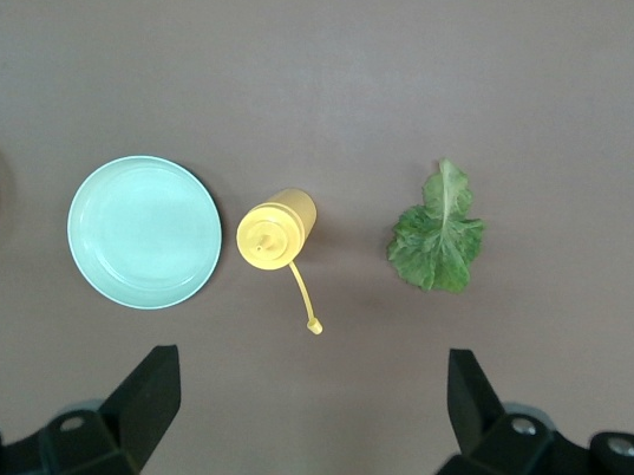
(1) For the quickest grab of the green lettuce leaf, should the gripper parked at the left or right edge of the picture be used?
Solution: right
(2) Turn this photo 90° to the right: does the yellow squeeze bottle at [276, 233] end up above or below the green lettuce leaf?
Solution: above
